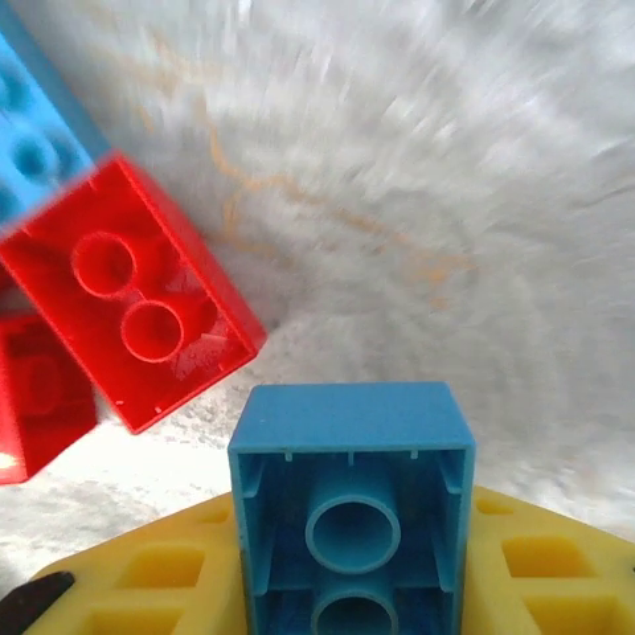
Adding atmospheric haze in post, where far objects fade toward gray, which of the red lego located at (113, 265) or the light blue lego located at (353, 472) would keep more of its original color?
The light blue lego.
When swapping the red lego located at (113, 265) and the light blue lego located at (353, 472), which object travels toward the right of the frame: the light blue lego located at (353, 472) or the red lego located at (113, 265)?
The red lego.
